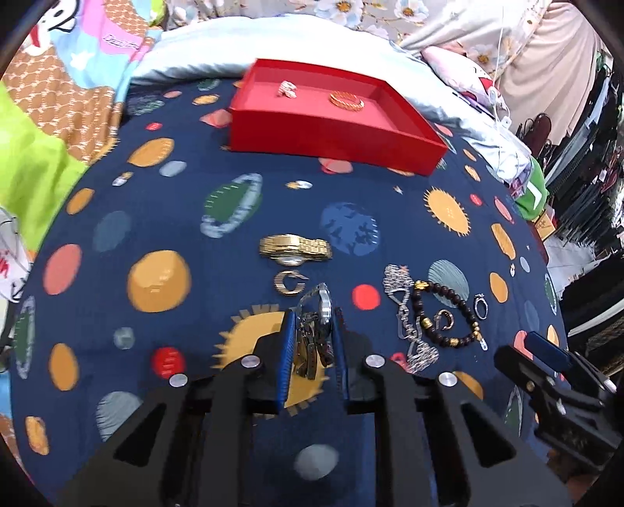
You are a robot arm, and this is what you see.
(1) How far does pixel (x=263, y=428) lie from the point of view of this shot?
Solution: 0.107m
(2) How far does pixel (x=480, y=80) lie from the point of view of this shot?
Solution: 0.649m
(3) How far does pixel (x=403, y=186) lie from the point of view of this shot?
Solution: 0.243m
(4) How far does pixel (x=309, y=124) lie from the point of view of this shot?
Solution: 0.201m
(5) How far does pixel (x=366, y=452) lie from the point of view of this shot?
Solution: 0.107m
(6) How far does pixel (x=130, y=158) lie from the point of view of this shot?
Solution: 0.191m
